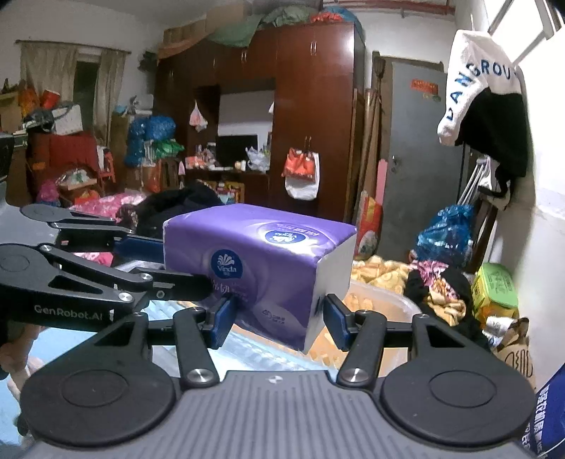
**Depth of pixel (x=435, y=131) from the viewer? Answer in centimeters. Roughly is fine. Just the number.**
204

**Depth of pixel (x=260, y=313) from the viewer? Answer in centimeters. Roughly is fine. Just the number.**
13

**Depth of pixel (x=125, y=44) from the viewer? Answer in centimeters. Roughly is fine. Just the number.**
257

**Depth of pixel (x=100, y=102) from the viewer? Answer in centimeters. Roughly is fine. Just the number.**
263

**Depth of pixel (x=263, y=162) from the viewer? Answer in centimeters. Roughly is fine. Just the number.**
269

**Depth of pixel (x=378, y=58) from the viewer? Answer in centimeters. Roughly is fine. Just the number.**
221

